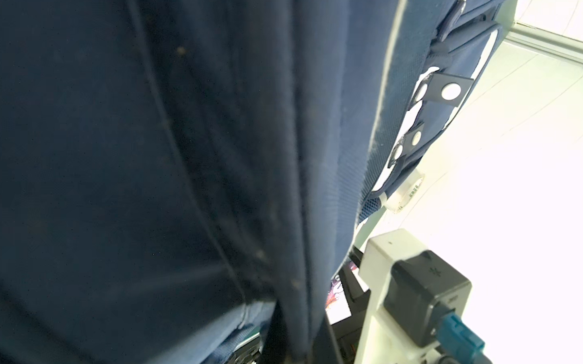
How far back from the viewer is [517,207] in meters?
0.576

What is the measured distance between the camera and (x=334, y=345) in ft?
0.243

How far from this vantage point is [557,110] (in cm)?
54.6

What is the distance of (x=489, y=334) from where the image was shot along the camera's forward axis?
0.594 m

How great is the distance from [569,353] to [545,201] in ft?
0.868

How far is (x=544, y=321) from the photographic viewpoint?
1.796 ft

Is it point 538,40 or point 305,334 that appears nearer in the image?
point 305,334

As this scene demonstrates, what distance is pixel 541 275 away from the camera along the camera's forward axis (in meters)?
0.552

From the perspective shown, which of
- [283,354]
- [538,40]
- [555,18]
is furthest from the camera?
[538,40]

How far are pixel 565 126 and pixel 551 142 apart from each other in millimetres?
36

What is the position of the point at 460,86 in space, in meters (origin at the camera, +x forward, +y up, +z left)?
(0.191, 0.066, -0.123)

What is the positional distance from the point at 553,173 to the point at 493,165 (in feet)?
0.327

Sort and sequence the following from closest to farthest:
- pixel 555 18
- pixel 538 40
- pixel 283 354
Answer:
pixel 283 354 → pixel 555 18 → pixel 538 40

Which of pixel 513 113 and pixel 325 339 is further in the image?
pixel 513 113

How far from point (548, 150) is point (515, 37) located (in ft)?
0.801

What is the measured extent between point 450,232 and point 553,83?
365 millimetres

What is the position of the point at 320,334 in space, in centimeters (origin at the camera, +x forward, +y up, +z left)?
(7.6, -3.8, -0.8)

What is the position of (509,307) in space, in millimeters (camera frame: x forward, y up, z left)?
(578, -242, -454)

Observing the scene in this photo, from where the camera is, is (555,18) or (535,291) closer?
(555,18)

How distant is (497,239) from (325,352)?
68.7 centimetres

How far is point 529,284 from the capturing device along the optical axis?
561 millimetres

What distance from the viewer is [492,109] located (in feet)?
1.985

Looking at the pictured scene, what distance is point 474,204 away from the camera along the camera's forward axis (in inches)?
24.30
